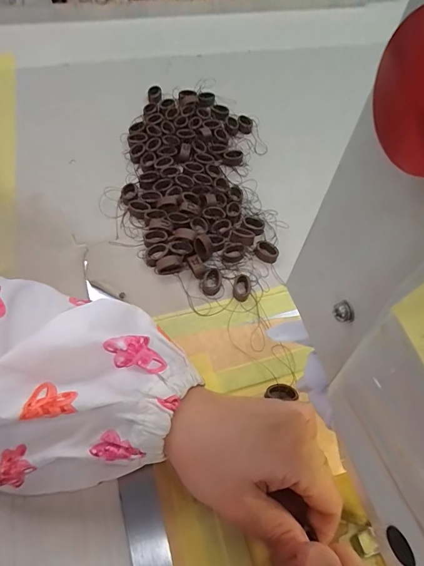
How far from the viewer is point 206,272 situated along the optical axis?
1.011 ft

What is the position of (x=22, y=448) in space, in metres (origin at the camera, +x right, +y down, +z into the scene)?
(-0.107, 0.093, 0.212)

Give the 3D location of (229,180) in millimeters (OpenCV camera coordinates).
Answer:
(17, -101, 373)

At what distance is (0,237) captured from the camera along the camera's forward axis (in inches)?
12.78

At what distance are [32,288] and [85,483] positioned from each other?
0.122 meters

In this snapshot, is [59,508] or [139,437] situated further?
[59,508]

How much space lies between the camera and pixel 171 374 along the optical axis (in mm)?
206

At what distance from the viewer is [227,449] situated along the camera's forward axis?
191 mm

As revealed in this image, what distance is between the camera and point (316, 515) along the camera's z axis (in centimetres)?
20.6

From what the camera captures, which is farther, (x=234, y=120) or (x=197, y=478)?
(x=234, y=120)

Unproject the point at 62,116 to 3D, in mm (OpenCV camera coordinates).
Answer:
(-226, -253, 571)

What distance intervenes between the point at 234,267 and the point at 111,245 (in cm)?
10.7

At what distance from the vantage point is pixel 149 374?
0.206m

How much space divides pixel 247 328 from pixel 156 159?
0.651 ft

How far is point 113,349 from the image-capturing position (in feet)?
0.663

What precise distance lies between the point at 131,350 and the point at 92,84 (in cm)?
46.7

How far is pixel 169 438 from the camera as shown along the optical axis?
0.646 feet

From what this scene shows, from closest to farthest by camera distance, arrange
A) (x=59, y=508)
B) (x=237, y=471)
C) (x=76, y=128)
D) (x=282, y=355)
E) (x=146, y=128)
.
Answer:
(x=237, y=471)
(x=59, y=508)
(x=282, y=355)
(x=146, y=128)
(x=76, y=128)

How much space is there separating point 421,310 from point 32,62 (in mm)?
530

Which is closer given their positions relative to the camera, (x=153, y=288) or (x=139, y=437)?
(x=139, y=437)

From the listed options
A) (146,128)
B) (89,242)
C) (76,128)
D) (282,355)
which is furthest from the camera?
(76,128)

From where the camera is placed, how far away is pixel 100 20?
52.3cm

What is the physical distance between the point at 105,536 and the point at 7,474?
6.7cm
